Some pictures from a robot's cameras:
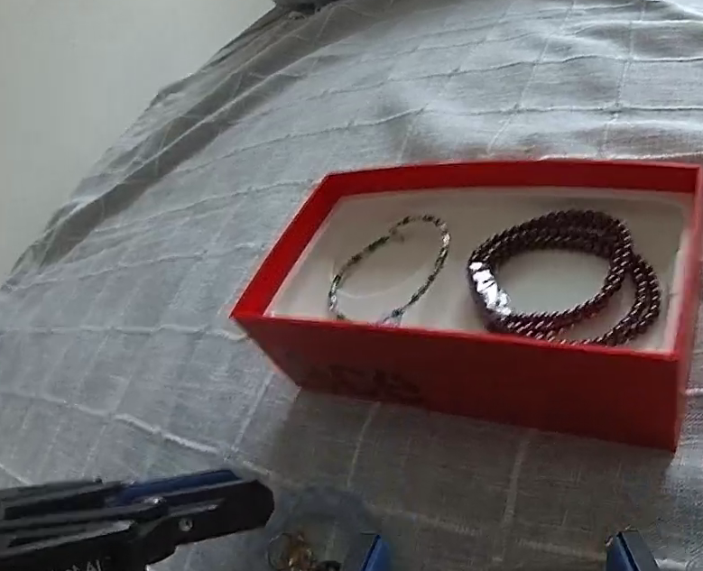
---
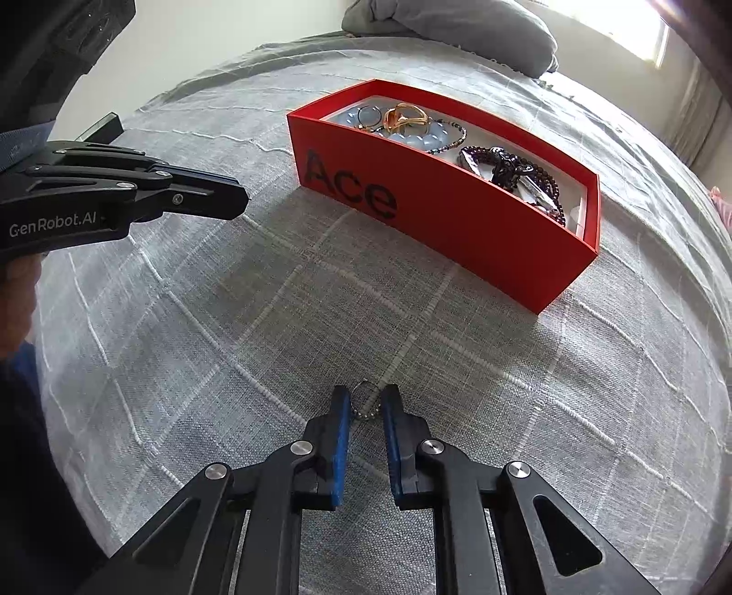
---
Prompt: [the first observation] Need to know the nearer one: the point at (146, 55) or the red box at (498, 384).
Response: The red box at (498, 384).

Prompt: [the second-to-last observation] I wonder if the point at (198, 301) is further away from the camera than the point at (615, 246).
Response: Yes.

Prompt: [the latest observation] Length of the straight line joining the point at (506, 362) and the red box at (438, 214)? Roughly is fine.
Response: Around 8 centimeters.

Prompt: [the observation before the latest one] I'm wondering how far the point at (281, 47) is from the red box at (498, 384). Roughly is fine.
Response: Around 66 centimeters.

